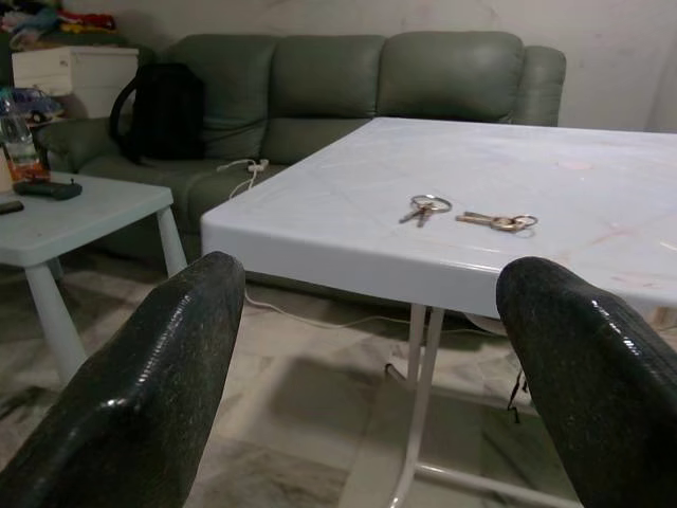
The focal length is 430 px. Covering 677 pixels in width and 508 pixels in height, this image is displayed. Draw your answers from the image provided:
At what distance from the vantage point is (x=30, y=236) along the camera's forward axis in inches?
37.94

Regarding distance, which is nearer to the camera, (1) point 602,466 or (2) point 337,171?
(1) point 602,466

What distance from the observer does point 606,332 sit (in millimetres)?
67

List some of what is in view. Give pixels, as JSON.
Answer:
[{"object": "small ring", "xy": [498, 220]}]

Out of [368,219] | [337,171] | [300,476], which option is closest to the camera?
[368,219]

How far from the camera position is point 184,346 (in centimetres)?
6.6

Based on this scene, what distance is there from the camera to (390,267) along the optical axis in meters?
0.329

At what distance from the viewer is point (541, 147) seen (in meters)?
0.727

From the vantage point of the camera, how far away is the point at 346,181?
52.1 centimetres

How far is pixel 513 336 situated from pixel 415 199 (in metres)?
0.368

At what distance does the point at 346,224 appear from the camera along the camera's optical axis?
39.2 cm

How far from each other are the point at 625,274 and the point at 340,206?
247mm

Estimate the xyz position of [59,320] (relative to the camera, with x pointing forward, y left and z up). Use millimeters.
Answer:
(1001, 652, -165)

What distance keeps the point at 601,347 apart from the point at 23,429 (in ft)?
4.136

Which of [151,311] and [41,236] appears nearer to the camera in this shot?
[151,311]

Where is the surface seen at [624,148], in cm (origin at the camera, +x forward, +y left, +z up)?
(72.5, -47.8, 16.9)

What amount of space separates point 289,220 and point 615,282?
0.262 metres

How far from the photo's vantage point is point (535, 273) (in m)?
0.090
